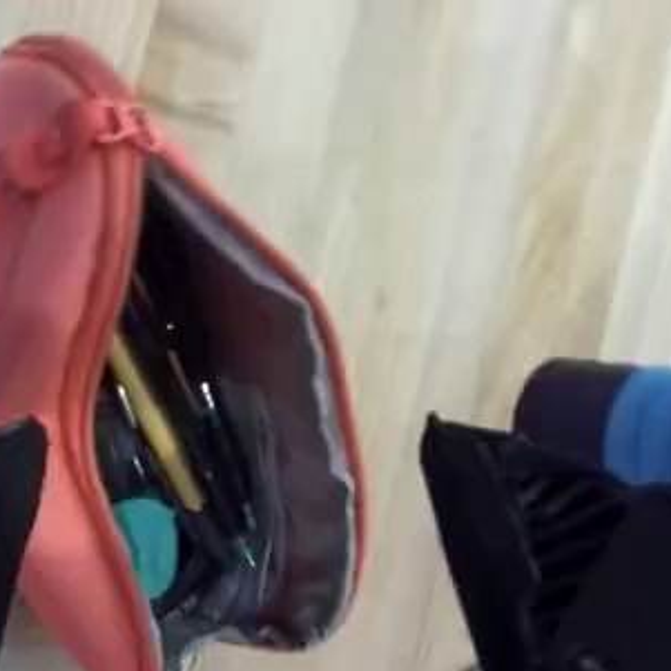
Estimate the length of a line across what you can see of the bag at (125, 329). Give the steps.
Physical size ≈ 22.7 cm
Opposite edges: (11, 44), (250, 642)
Size in the image = √((250 - 11)² + (642 - 44)²) = 644 px
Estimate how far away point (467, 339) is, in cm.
42.4
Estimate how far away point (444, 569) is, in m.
0.434
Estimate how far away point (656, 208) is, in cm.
49.4
